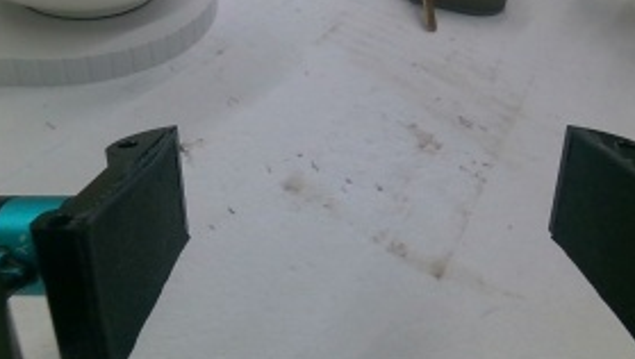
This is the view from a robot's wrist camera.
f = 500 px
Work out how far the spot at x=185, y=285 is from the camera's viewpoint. 0.175 m
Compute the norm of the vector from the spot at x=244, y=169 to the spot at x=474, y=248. 0.103 m
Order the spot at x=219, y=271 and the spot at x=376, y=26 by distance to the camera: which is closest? The spot at x=219, y=271
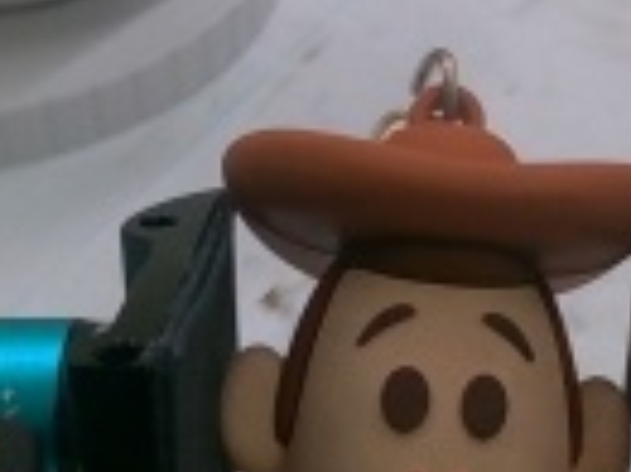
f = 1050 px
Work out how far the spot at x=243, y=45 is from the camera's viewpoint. 0.252 m
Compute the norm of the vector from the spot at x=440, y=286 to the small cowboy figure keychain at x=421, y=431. 0.013 m
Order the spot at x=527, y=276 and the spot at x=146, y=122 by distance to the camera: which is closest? The spot at x=527, y=276
